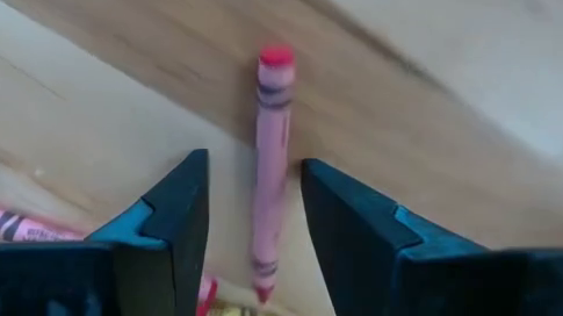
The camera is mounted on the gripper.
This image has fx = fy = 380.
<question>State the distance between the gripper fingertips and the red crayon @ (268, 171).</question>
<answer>Approximately 0.5 cm.</answer>
